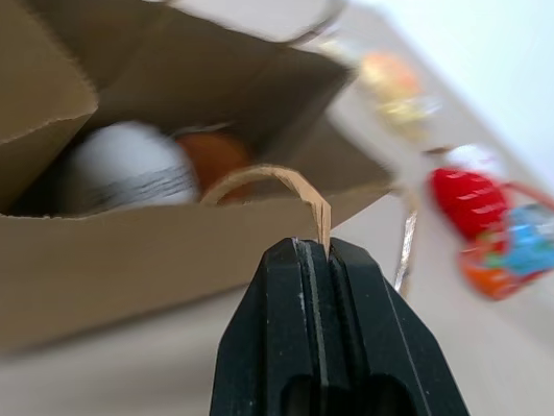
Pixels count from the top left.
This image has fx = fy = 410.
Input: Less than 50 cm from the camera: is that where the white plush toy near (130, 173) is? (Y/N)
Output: Y
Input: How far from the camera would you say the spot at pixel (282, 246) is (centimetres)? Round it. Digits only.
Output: 8
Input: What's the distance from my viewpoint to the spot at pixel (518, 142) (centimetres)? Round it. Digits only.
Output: 65
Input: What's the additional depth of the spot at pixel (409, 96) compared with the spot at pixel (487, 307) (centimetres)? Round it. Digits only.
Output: 18
